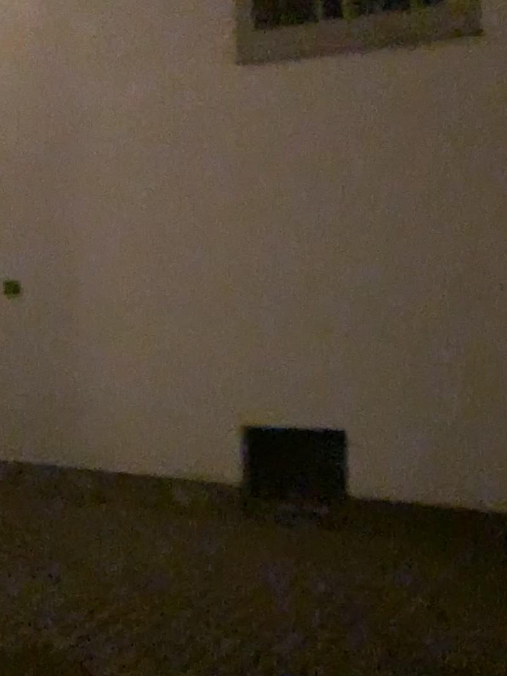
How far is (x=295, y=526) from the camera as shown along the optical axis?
16.2 ft

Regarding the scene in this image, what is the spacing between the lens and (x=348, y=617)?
398 cm

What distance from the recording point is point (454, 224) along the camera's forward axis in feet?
15.5

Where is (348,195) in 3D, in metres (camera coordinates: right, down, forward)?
(0.47, -0.69, 4.96)

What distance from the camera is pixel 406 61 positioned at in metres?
4.81

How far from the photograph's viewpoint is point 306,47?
5.00 metres

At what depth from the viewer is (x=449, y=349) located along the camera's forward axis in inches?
188

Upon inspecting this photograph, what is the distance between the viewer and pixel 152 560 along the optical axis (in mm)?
4705

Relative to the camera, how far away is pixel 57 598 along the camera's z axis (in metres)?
4.33

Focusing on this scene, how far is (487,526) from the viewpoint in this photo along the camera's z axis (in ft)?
15.5
